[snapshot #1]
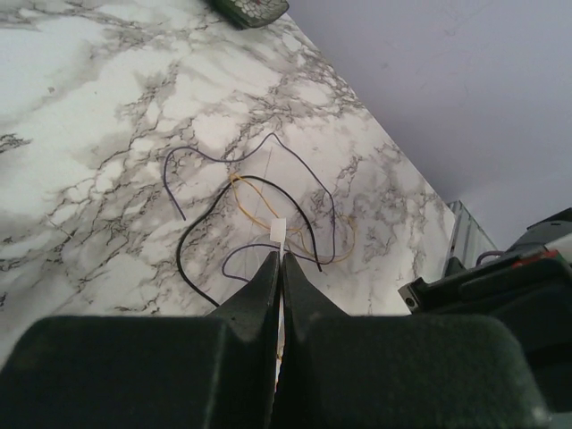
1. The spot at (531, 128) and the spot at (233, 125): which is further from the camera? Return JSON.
{"value": "spot at (531, 128)"}
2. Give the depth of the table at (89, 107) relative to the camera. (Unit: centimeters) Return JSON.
{"value_cm": 28.8}
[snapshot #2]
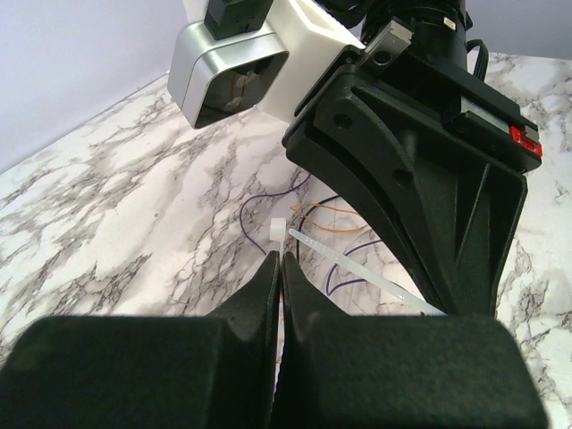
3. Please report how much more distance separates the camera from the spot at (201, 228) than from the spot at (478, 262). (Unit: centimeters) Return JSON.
{"value_cm": 21.8}
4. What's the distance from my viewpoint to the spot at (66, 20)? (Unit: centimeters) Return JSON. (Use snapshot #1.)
{"value_cm": 31.9}
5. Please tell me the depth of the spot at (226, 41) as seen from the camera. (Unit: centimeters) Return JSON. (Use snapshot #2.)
{"value_cm": 12.8}
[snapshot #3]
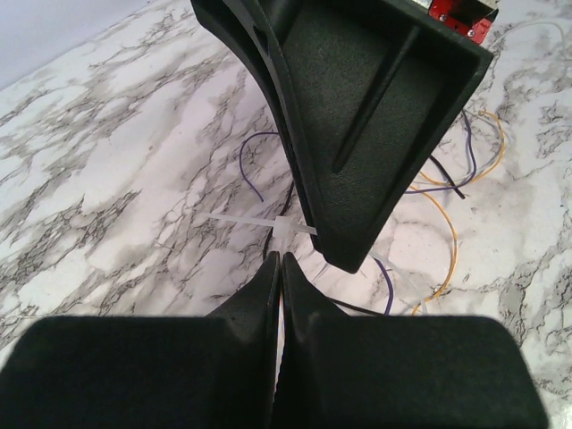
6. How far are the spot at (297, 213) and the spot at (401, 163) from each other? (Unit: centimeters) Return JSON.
{"value_cm": 17.2}
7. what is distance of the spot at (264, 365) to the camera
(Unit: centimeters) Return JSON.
{"value_cm": 5.1}
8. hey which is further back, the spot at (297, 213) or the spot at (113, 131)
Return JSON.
{"value": "spot at (113, 131)"}
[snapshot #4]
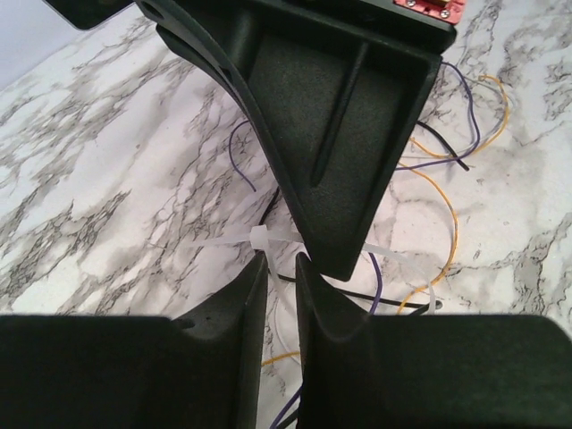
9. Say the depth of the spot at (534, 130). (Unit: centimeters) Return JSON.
{"value_cm": 25.7}
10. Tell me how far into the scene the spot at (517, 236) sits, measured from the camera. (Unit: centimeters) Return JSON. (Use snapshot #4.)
{"value_cm": 21.7}
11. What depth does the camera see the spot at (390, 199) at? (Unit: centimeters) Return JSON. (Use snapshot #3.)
{"value_cm": 11.5}
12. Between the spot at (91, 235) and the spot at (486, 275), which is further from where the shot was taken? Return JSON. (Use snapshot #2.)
{"value": "spot at (91, 235)"}
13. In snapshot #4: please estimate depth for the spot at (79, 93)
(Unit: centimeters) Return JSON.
{"value_cm": 41.8}
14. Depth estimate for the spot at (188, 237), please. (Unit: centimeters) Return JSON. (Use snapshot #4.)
{"value_cm": 26.9}
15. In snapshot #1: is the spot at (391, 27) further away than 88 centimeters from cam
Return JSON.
{"value": false}
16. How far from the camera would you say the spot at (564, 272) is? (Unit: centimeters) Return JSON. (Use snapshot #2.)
{"value_cm": 28.0}
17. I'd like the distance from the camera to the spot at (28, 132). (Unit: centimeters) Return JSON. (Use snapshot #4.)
{"value_cm": 39.5}
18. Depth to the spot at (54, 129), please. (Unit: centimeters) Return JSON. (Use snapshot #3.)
{"value_cm": 39.6}
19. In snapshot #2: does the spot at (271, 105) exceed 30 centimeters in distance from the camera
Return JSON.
{"value": false}
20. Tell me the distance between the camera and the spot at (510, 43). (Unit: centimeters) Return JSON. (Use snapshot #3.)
{"value_cm": 36.7}
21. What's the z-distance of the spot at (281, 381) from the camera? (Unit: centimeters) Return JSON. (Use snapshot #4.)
{"value_cm": 20.1}
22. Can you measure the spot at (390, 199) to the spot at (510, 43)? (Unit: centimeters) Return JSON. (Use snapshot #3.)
{"value_cm": 36.9}
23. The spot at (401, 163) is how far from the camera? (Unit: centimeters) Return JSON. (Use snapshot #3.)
{"value_cm": 11.4}
